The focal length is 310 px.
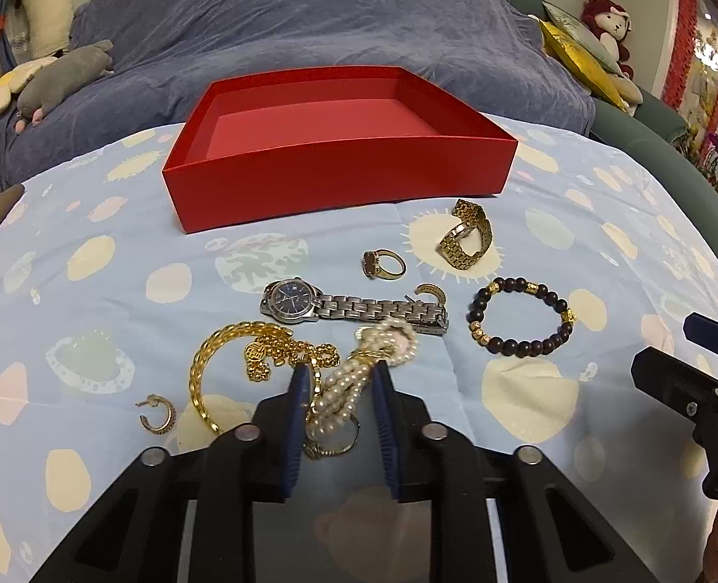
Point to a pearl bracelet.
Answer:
(341, 390)

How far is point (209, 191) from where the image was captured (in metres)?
0.165

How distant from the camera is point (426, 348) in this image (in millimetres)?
144

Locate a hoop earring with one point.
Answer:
(158, 413)

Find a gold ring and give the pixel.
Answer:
(385, 263)

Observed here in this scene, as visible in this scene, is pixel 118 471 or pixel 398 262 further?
pixel 398 262

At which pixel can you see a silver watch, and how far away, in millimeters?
(341, 303), 154 millimeters

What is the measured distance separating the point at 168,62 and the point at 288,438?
112.9cm

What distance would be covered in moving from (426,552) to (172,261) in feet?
0.650

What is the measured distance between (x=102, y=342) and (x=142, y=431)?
0.060m

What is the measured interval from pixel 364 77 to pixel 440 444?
1.331 ft

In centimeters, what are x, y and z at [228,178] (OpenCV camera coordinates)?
(-7.4, -6.5, 16.3)

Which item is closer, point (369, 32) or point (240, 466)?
point (240, 466)

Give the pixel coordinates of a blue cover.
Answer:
(316, 19)

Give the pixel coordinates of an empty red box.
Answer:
(341, 176)

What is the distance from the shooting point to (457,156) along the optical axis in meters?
0.192

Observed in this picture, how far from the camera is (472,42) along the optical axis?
33.50 inches

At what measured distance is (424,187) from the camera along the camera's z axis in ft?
0.684

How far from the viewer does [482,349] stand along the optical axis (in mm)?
146

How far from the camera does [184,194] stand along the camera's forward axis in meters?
0.161

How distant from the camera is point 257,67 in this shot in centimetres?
60.4

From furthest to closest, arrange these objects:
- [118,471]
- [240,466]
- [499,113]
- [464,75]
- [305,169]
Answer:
1. [499,113]
2. [464,75]
3. [305,169]
4. [118,471]
5. [240,466]

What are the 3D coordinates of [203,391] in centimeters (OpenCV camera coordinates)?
(-6.7, 4.4, 12.1)
